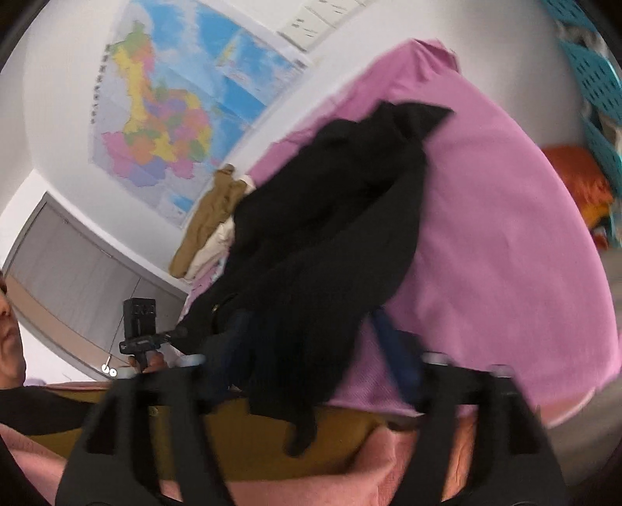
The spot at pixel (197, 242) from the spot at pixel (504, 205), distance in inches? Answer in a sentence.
I get 27 in.

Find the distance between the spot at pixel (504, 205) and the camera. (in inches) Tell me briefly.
Depth: 5 in.

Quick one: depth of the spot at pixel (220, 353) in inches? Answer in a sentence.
The spot at pixel (220, 353) sits about 3 in away.

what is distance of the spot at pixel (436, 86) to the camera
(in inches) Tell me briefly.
Estimated at 10 in.

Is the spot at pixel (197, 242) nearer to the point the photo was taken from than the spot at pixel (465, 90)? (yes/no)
no

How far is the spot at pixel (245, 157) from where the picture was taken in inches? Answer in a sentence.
The spot at pixel (245, 157) sits about 26 in away.

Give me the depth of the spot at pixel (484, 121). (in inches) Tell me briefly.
Roughly 6 in.

